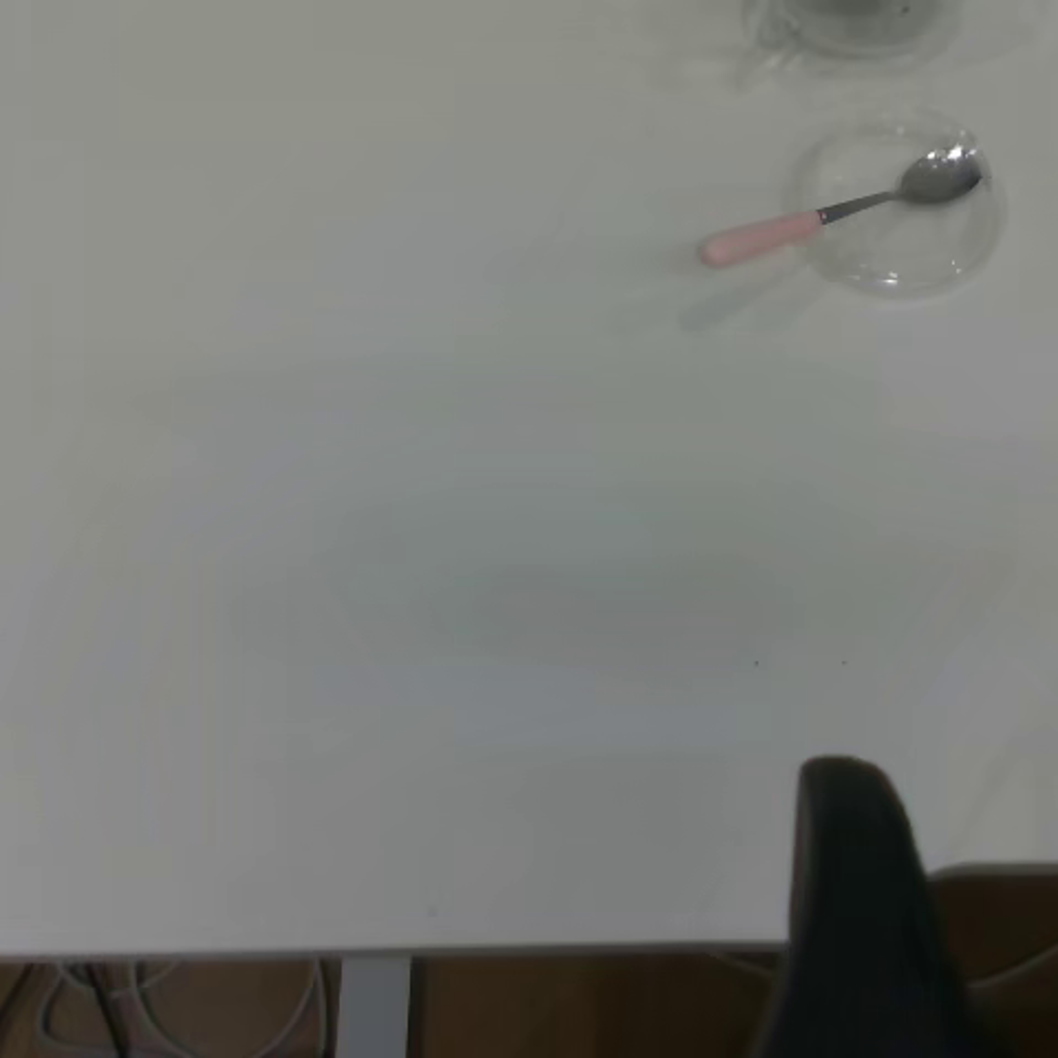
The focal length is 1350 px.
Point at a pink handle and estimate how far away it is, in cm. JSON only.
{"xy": [730, 247], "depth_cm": 56.1}
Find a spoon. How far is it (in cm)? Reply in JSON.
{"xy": [944, 175], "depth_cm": 57.3}
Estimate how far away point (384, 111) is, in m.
0.594
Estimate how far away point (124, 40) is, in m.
0.612
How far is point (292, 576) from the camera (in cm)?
50.0
